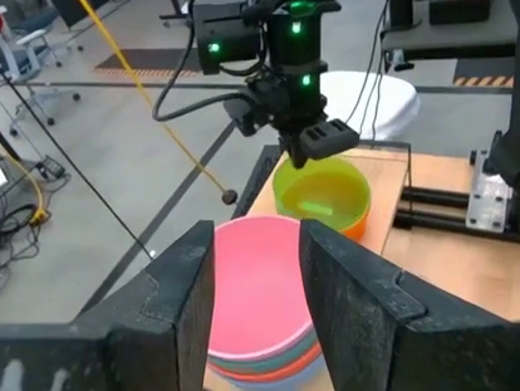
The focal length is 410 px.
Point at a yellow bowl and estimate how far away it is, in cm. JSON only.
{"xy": [322, 191], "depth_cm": 55.0}
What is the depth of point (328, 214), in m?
0.533
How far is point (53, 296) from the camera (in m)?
1.996
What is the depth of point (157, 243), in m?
2.062
